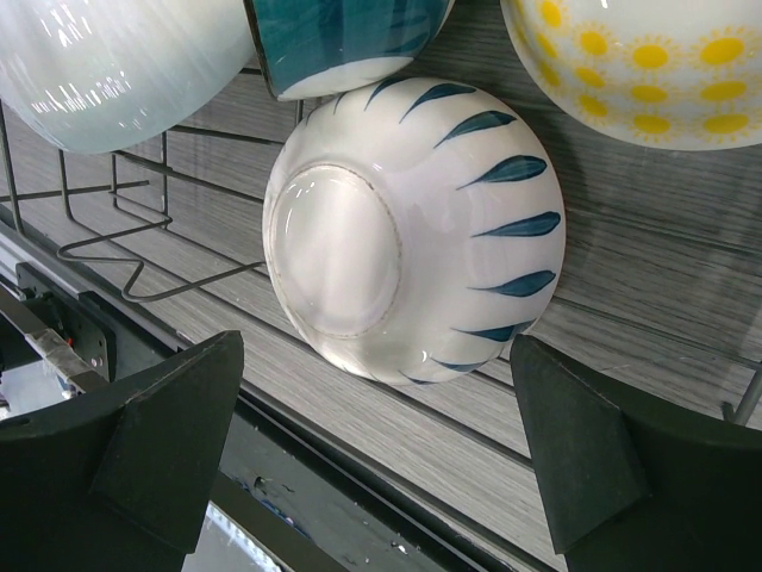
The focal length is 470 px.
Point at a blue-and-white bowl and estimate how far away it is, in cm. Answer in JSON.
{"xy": [413, 227], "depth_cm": 12.1}
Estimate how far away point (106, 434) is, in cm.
7.6
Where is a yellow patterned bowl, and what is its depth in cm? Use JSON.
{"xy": [662, 74], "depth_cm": 9.5}
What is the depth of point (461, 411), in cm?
22.3
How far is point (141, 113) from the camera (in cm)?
16.1
